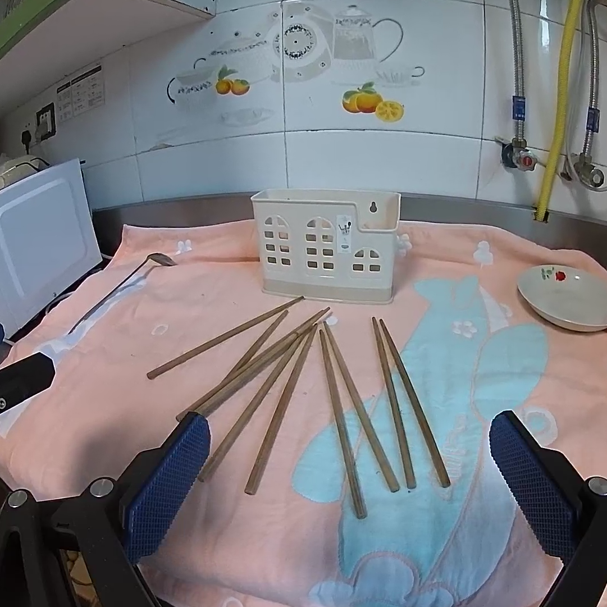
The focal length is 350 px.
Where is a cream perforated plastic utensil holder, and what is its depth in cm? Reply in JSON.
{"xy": [324, 243], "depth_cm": 43.6}
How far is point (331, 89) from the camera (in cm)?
47.0
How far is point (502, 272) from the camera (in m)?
0.540
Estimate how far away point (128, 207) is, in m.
0.600
